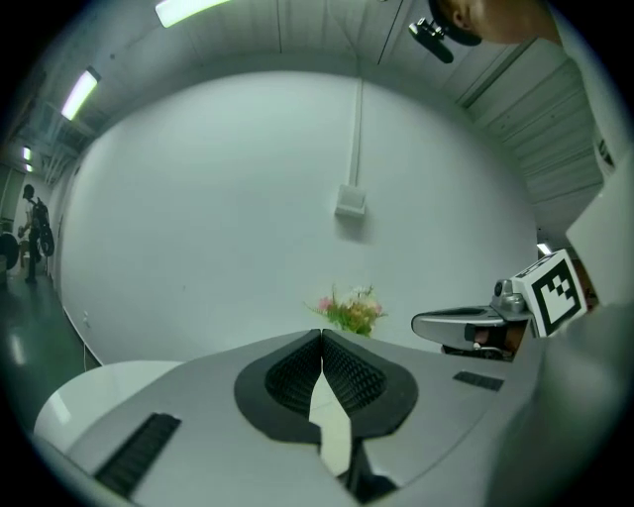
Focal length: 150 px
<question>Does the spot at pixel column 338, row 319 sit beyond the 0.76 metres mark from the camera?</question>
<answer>No</answer>
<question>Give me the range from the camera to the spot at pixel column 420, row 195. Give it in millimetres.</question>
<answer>Roughly 487 millimetres</answer>
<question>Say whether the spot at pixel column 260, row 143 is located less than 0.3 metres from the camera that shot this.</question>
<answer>No</answer>
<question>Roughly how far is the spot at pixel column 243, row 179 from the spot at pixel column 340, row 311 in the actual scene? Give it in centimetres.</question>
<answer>Roughly 50.4 centimetres</answer>
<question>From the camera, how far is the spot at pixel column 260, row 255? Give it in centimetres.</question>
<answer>Roughly 43.3 centimetres</answer>
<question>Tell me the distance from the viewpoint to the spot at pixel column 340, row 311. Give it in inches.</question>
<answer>Roughly 13.2 inches</answer>
